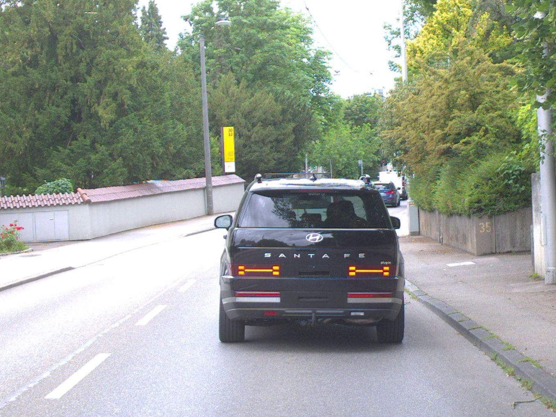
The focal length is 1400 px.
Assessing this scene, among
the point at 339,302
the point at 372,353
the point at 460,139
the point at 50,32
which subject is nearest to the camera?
the point at 339,302

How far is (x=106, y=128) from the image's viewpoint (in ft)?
196

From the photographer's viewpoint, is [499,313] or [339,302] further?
[499,313]

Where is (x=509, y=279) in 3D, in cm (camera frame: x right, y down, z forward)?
(408, 123, 2458)

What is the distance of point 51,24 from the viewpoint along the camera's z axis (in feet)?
194

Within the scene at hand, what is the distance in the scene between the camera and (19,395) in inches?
447

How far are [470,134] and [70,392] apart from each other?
20.5 meters

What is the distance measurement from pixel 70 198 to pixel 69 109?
806 centimetres

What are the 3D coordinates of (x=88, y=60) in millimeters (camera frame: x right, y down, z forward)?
(-8022, -6221, 59609)

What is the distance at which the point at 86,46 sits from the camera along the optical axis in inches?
2322

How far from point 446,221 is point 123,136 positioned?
81.6ft

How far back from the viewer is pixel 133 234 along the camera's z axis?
55686 mm

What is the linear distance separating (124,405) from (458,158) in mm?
21775

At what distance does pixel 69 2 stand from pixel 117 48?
352 cm

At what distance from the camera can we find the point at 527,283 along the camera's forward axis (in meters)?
23.1

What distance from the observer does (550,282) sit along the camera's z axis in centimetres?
2152

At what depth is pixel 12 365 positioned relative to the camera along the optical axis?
544 inches

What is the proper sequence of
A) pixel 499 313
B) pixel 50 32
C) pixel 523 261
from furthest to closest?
pixel 50 32 > pixel 523 261 > pixel 499 313

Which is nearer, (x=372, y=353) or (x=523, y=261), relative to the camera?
(x=372, y=353)

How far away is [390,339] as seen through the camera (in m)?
14.0

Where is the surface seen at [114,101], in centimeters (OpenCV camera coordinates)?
(-699, -455, 6013)

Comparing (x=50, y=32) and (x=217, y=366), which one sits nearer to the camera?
(x=217, y=366)

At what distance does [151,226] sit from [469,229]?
28.4 metres
